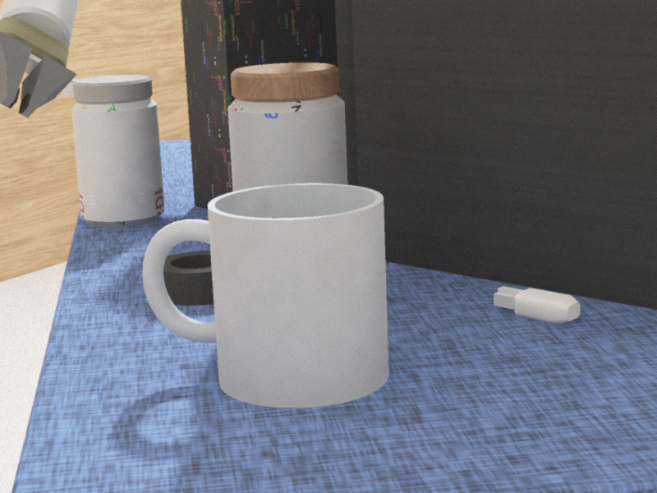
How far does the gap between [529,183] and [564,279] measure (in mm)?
57

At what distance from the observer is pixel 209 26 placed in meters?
0.898

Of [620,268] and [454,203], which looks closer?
[620,268]

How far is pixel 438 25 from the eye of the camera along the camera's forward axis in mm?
707

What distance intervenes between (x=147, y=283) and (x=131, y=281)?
179mm

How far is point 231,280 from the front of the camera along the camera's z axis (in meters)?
0.534

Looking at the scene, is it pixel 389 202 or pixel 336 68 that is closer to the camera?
pixel 336 68

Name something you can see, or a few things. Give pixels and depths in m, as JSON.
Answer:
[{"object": "mug", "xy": [287, 292], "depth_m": 0.522}]

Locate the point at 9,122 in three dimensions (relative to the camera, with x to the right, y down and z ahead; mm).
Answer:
(-1133, -442, 4375)

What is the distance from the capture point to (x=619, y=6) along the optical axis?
0.629 metres

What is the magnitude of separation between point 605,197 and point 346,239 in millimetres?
195

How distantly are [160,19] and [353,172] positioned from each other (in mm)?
4328

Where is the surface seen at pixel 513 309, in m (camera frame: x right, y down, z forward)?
(0.098, 0.033, 0.651)

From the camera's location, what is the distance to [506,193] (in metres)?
0.700

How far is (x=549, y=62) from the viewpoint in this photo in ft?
2.175

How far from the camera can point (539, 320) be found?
63.9 cm

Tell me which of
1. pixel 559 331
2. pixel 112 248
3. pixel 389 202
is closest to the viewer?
pixel 559 331

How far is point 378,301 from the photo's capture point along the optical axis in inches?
21.47
